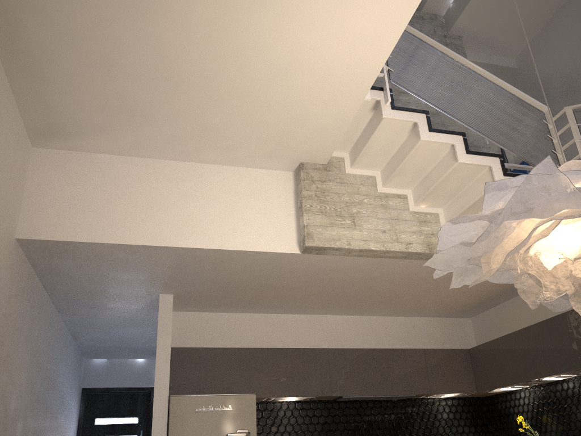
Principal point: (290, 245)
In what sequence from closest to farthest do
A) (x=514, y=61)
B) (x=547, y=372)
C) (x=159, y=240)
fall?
(x=159, y=240) → (x=547, y=372) → (x=514, y=61)

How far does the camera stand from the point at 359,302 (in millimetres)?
5814

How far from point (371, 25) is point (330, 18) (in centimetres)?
27

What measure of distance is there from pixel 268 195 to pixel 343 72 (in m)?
1.38

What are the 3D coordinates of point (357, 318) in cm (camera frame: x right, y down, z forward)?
(84, 91, 632)

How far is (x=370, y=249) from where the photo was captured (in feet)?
14.2

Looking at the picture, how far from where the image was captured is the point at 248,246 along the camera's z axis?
14.0 feet

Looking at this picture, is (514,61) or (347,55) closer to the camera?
(347,55)

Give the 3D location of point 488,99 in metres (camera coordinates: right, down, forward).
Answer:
(1.64, -1.21, 4.15)

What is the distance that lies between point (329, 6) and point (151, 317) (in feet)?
13.7

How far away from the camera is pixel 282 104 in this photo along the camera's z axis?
3.79 m

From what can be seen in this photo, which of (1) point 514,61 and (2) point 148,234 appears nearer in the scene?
(2) point 148,234

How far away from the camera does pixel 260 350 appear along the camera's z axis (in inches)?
216

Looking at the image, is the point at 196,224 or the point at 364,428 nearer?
the point at 196,224

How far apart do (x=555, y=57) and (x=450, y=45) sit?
1121 millimetres

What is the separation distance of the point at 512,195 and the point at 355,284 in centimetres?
351

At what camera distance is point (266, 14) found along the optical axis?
3026 millimetres

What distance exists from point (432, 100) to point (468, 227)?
2.39 meters

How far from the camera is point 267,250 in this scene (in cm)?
429

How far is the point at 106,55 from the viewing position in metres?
3.26

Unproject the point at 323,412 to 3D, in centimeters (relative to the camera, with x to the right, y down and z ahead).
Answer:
(38, 190, 573)

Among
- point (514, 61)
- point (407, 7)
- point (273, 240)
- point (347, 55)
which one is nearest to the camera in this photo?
point (407, 7)

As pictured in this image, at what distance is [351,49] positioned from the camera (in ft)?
10.9
